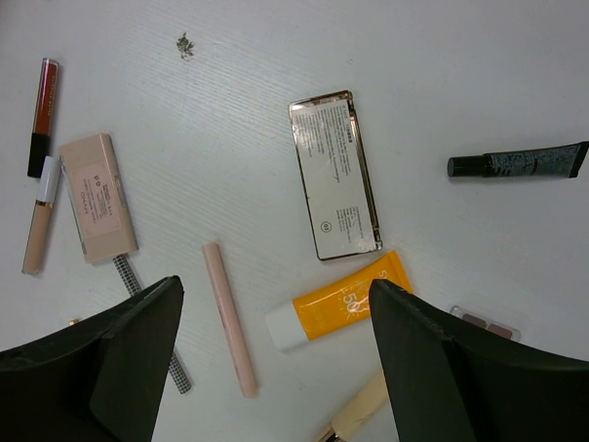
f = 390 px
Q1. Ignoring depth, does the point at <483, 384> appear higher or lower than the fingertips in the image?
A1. Lower.

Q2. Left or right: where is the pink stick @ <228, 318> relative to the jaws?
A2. Left.

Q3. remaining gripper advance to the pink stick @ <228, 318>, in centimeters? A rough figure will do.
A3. About 7 cm.

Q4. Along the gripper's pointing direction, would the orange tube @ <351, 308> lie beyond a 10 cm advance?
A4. No.

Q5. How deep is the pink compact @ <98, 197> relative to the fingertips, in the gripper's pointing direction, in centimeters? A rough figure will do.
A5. About 15 cm.

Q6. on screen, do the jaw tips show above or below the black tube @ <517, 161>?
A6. Below.

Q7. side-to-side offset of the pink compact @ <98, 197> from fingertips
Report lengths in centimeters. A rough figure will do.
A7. Left by 15 cm.

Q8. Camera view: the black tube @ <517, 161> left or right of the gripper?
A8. Right.

